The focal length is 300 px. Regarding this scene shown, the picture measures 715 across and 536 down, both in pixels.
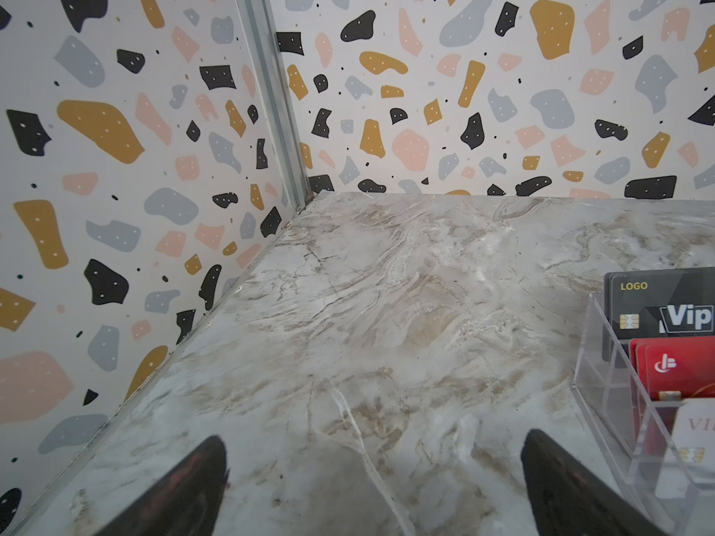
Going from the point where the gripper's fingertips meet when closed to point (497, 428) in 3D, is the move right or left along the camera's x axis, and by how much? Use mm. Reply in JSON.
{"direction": "right", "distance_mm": 88}

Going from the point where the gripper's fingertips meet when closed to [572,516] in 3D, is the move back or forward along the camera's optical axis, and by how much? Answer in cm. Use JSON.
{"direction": "back", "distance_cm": 2.5}

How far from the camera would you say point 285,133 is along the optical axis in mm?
494

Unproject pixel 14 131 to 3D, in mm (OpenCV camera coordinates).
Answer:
(-243, -91, 234)

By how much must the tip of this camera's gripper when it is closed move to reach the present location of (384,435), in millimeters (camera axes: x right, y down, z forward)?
(14, 50, 106)

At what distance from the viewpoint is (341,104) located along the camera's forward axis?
468mm

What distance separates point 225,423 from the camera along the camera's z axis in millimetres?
221

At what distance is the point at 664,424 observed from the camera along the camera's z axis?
0.450 feet

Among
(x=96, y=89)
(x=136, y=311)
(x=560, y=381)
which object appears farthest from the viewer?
(x=136, y=311)

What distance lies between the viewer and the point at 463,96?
414mm

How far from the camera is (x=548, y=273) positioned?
0.976 ft

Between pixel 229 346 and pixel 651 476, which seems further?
pixel 229 346

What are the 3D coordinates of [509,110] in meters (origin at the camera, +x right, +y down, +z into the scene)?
(0.206, -0.196, 0.405)

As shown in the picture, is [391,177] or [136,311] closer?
[136,311]

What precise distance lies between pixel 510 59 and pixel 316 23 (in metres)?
0.26

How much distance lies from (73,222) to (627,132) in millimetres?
603

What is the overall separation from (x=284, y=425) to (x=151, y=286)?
0.22 metres

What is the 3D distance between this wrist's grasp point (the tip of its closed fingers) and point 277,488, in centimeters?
12.7

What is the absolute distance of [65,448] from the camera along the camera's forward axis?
26.0cm

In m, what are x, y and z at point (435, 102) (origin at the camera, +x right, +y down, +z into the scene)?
(0.110, -0.215, 0.428)

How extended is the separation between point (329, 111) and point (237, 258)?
25.1cm

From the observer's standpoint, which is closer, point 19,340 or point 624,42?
point 19,340

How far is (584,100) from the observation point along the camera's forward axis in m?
0.37

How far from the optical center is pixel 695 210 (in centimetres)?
35.1

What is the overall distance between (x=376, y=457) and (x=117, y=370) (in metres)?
0.27

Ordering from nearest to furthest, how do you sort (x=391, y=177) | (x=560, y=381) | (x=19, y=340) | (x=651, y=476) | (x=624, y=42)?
(x=651, y=476)
(x=560, y=381)
(x=19, y=340)
(x=624, y=42)
(x=391, y=177)

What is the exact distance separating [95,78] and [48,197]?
0.10 m
